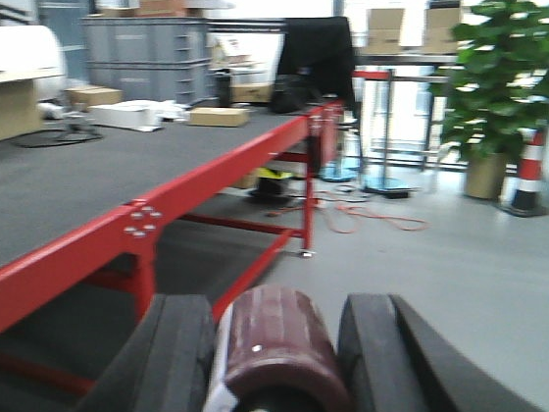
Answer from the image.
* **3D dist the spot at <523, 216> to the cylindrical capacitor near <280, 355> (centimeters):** 319
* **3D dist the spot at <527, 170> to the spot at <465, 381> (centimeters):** 316
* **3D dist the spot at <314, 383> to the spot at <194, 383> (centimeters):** 2
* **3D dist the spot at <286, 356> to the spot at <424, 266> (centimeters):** 244
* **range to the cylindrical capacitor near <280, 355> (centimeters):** 9
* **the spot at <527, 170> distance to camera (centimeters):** 288
